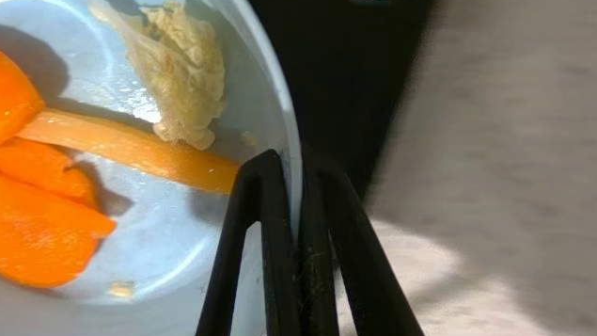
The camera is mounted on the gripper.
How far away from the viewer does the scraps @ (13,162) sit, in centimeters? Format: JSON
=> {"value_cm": 15.4}
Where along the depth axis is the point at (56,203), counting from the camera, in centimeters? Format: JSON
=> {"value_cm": 15.5}
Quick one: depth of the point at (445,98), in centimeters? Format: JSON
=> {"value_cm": 16.3}
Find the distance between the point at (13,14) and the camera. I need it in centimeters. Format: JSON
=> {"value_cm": 14.6}
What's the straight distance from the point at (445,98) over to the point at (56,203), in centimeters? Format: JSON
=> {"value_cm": 10.6}
